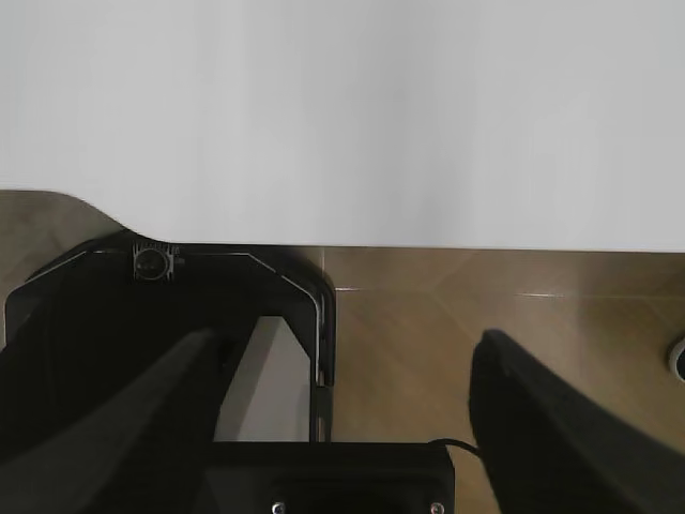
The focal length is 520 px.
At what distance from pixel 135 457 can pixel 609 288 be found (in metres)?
1.16

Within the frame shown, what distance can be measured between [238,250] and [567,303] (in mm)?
678

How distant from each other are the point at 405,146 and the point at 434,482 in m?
0.16

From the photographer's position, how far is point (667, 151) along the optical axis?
0.26 meters

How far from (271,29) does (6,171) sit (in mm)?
145

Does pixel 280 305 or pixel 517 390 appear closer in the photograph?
pixel 517 390

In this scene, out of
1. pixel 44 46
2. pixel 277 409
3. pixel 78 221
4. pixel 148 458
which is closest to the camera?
pixel 148 458

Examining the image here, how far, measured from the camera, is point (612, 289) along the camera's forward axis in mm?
1087

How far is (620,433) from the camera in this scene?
0.08m

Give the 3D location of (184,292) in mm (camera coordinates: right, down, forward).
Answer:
(-269, 92, 883)

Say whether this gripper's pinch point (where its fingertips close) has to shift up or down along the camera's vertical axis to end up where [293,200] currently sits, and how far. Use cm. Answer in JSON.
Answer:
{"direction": "up", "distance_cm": 4.4}

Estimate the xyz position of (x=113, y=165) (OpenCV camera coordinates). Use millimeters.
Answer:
(-112, -35, 256)

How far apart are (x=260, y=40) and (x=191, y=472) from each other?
202 mm

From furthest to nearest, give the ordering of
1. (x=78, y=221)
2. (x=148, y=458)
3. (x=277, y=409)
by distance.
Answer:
(x=78, y=221)
(x=277, y=409)
(x=148, y=458)

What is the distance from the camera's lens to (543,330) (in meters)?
1.10

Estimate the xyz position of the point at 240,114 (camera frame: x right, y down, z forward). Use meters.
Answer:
(-0.050, -0.060, 0.253)

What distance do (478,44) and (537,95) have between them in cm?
3.7

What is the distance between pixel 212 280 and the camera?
921mm

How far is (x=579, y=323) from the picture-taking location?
1.09m

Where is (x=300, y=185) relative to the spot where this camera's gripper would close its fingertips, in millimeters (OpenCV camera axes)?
(-21, -51, 136)

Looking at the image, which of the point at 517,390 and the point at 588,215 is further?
the point at 588,215

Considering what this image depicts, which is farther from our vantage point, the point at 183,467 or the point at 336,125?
the point at 336,125

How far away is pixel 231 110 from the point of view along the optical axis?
9.95 inches

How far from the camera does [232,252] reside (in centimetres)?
92.0

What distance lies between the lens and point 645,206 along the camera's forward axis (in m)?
0.26

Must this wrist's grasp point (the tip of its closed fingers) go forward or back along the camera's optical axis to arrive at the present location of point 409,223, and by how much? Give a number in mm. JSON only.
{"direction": "forward", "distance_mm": 139}

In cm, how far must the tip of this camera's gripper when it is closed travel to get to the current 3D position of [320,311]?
84.2
